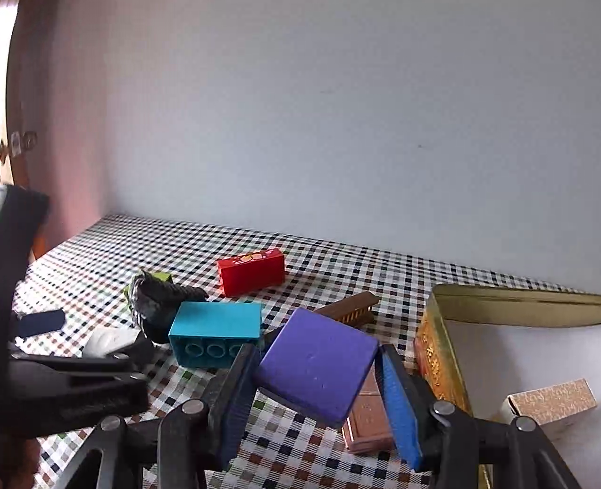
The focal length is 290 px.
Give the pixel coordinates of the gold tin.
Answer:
(524, 303)

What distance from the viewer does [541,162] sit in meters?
0.243

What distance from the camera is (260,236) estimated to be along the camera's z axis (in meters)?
0.389

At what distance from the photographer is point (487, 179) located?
0.280m

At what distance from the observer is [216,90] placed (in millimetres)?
340

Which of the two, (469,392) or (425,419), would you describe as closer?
(425,419)

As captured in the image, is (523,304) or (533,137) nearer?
(523,304)

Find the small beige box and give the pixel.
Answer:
(554, 401)

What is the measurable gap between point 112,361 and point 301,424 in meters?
0.122

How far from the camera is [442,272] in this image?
31.9 centimetres

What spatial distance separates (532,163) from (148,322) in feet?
1.373

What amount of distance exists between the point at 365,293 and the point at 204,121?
1.022 ft

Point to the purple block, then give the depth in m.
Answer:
[317, 366], 0.096 m

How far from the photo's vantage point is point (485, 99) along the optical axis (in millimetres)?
243

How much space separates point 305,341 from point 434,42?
0.324 m

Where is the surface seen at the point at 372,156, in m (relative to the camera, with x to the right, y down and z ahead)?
(0.082, -0.103, 0.319)

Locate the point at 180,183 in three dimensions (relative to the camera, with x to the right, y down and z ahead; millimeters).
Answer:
(-186, -98, 420)

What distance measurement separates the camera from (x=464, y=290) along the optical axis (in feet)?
0.669

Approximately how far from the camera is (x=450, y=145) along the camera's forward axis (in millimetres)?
281

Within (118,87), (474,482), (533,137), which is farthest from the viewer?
(118,87)
